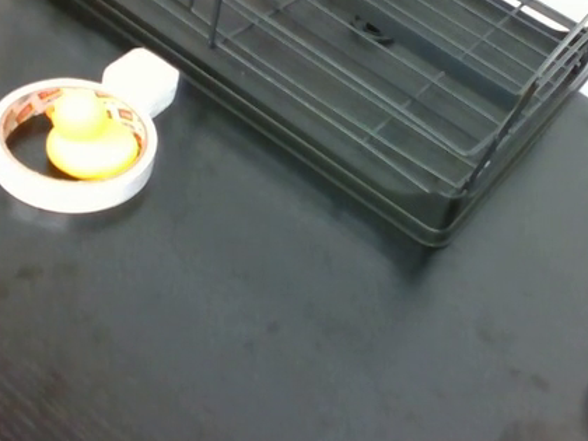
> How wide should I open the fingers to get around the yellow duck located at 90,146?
Approximately 2.1 inches.
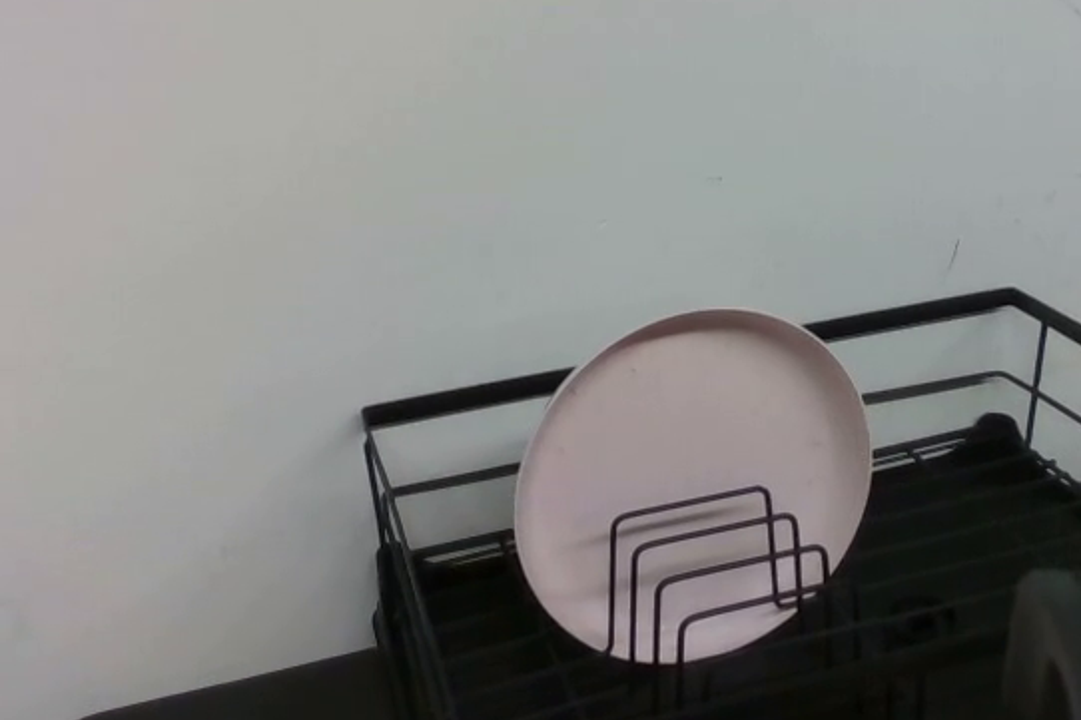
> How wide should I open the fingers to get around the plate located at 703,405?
Approximately 7.9 inches.
